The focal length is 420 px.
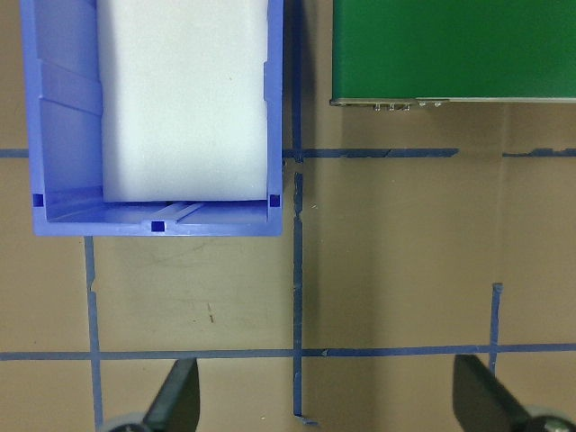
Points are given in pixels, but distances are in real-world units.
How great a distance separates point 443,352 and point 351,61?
1.153ft

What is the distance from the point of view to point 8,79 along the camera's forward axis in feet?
1.477

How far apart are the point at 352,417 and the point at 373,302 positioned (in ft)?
0.482

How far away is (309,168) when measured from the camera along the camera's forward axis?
46.9 cm

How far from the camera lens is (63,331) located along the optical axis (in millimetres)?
489

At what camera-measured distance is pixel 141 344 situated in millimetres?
493

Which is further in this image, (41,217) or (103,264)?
(103,264)

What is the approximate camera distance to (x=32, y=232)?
1.550 ft

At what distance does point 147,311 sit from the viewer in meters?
0.487

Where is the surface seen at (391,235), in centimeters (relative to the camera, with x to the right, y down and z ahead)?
(11.5, 2.2, 48.1)

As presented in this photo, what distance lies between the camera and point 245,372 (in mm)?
499

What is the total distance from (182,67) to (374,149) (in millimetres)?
223

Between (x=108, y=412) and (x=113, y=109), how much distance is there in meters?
0.358

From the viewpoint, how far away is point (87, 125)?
0.399 m

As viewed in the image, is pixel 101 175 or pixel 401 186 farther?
pixel 401 186

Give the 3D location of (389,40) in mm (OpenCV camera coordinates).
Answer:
(91, -163, 387)

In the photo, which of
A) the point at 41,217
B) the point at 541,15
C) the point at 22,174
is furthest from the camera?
the point at 22,174

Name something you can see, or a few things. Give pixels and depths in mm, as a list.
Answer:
- blue bin (62, 116): 358 mm
